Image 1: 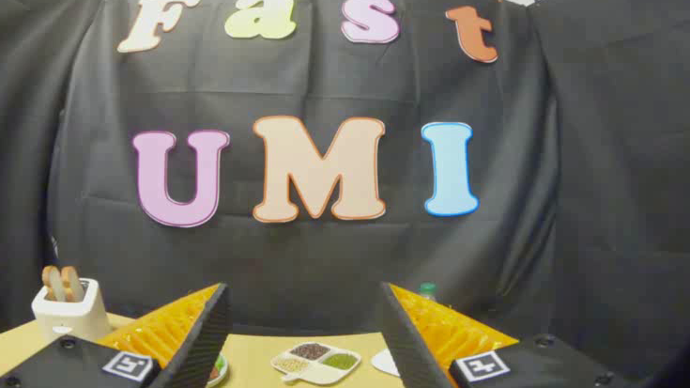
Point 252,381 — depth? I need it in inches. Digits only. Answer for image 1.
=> 19.2
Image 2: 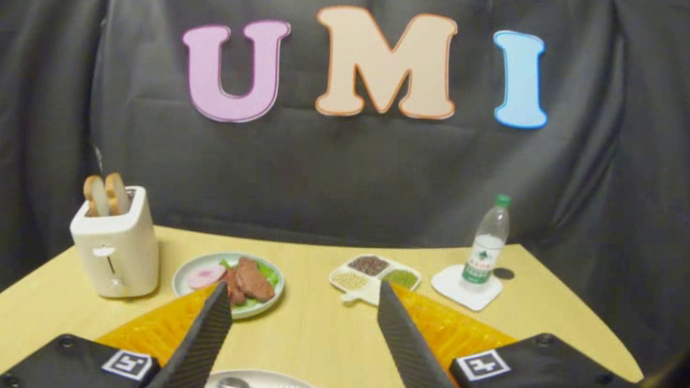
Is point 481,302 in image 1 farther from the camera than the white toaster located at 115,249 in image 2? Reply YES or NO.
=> YES
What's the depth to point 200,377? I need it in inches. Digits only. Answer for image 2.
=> 3.2
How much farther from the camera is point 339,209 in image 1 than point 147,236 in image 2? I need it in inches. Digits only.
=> 12.8
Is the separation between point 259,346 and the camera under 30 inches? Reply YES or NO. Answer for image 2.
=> YES
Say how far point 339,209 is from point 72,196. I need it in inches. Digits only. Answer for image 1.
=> 33.3
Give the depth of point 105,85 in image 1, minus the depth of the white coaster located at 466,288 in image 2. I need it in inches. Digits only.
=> 5.0
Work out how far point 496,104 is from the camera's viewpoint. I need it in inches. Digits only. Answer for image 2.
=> 28.2
